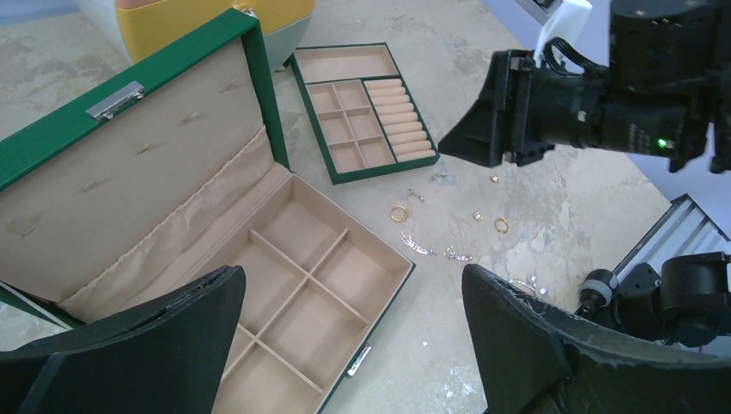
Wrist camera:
Does the box lid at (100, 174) show up to the left of the hand in the frame?
Answer:
yes
Toward which side of the frame must the box lid be moved to get to the jewelry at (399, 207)? Say left or right.
Answer:
right
Judging by depth from the camera, is the jewelry farther or closer than the box lid?
Answer:
farther
